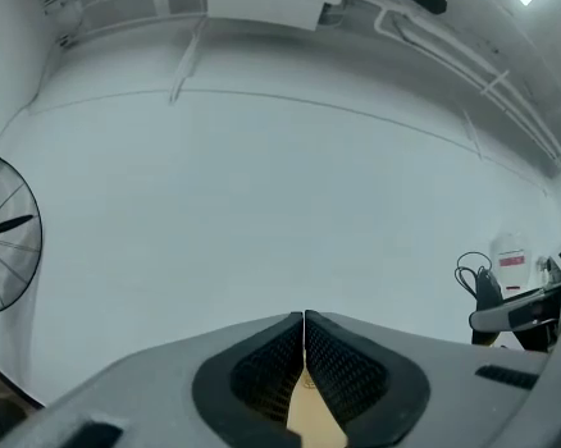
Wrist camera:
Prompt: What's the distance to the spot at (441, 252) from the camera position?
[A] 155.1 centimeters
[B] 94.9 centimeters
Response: [B]

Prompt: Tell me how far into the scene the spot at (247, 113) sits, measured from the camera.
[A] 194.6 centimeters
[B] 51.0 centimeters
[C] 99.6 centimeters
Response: [C]

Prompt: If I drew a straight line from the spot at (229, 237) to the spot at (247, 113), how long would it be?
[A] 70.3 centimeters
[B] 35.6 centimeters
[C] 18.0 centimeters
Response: [A]

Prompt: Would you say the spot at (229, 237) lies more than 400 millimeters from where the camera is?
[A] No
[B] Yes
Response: [B]

